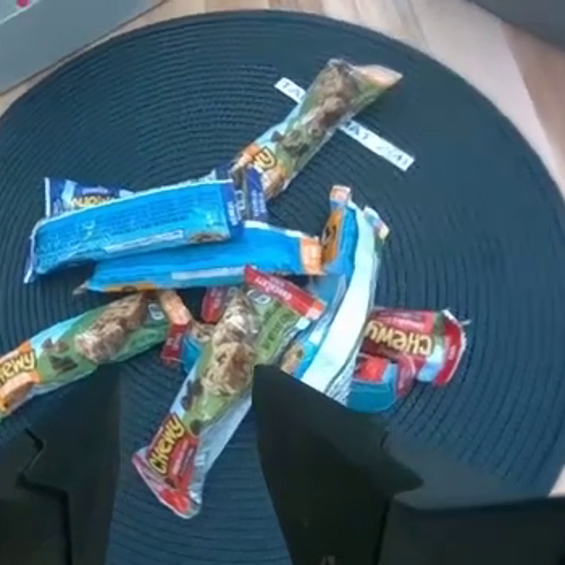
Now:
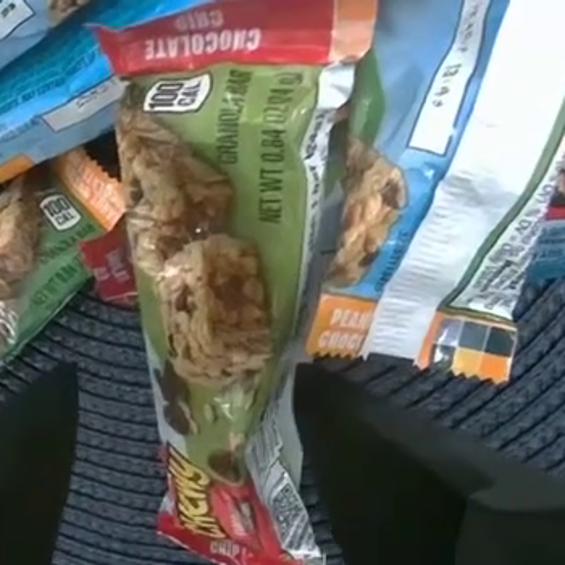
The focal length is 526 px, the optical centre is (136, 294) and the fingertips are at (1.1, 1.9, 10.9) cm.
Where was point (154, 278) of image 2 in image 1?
[214, 347]
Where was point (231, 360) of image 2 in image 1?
[224, 386]
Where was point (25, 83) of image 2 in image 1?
[166, 257]
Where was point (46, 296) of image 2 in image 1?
[138, 342]
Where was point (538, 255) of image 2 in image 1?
[351, 392]
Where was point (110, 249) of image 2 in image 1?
[180, 332]
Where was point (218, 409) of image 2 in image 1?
[208, 402]
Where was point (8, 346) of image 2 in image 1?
[110, 359]
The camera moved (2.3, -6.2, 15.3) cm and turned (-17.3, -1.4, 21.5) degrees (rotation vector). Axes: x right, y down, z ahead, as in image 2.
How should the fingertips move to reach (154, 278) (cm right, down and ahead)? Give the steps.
Same point in image 1: (214, 347)
Lens distortion: small
Corrected for the turn = (214, 347) rotated by (17.3, 1.4, -21.5) degrees = (213, 154)
Disparity in y = 154 - 278 = -124 px
Pixels from centre = 154 - 294 = -140 px
Depth = (focal length × move down - pixels from centre × move ahead) / disparity = (526 × (-6.2) - (-140) × 15.3) / (-124) = (-3261.2 - (-2142)) / (-124) = -1119.2 / (-124) = 9.0 cm
Right of the camera = (x - centre x) × depth / focal length = (154 - 136) × 9.0 / 526 = 0.3 cm
Down from the camera = (y - centre y) × depth / focal length = (278 - 294) × 9.0 / 526 = -0.3 cm
Offset = (right, down, depth) - fingertips = (0.3, -0.3, 9.0) - (1.1, 1.9, 10.9) = (-0.8, -2.2, -1.9) cm
Would the fingertips close on that exact spot? no
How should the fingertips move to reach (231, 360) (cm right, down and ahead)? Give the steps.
Same point in image 1: (224, 386)
Lens distortion: small
Corrected for the turn = (224, 386) rotated by (17.3, 1.4, -21.5) degrees = (235, 188)
Disparity in y = 188 - 360 = -172 px
Pixels from centre = 188 - 294 = -106 px
Depth = (focal length × move down - pixels from centre × move ahead) / disparity = (526 × (-6.2) - (-106) × 15.3) / (-172) = (-3261.2 - (-1621.8)) / (-172) = -1639.4 / (-172) = 9.5 cm
Right of the camera = (x - centre x) × depth / focal length = (231 - 136) × 9.5 / 526 = 1.7 cm
Down from the camera = (y - centre y) × depth / focal length = (360 - 294) × 9.5 / 526 = 1.2 cm
Offset = (right, down, depth) - fingertips = (1.7, 1.2, 9.5) - (1.1, 1.9, 10.9) = (0.6, -0.7, -1.4) cm
Would the fingertips close on that exact spot? maybe
